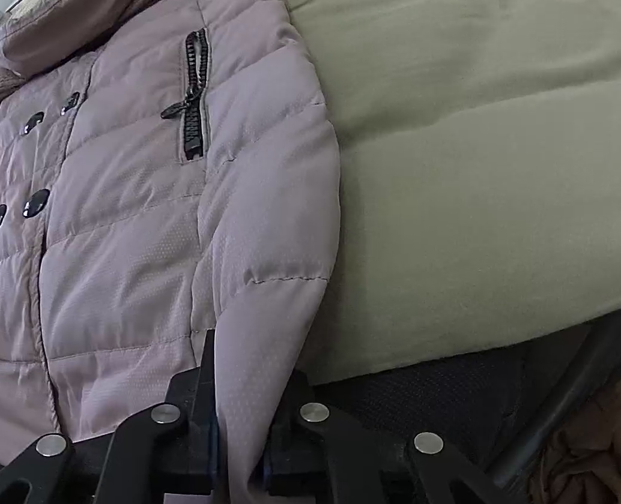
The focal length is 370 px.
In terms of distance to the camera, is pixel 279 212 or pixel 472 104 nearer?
pixel 279 212

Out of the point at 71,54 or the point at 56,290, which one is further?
the point at 71,54

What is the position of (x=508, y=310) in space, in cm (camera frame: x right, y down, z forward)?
(9.0, 2.6, 14.9)

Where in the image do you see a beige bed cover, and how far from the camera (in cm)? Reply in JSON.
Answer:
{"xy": [518, 70], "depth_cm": 19.1}

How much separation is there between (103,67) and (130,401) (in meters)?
0.322

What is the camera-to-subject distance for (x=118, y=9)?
32.2 centimetres

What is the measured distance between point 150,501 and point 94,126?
30.3 centimetres

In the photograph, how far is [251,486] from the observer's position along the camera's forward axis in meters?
0.075

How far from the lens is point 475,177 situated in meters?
0.178

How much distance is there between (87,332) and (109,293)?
0.093 feet

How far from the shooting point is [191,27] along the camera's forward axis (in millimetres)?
288

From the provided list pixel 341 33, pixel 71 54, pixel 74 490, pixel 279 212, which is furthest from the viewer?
pixel 71 54

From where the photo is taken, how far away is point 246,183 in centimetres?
17.5

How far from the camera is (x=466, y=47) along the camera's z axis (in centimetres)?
20.6

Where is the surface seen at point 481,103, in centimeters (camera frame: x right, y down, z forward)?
(11.0, -8.9, 20.0)

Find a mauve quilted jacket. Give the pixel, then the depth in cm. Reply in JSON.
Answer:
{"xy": [127, 219], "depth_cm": 21.4}

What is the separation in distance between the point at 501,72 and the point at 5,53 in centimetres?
52.3

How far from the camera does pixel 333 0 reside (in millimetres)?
244

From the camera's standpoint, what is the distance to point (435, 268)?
16.5 cm
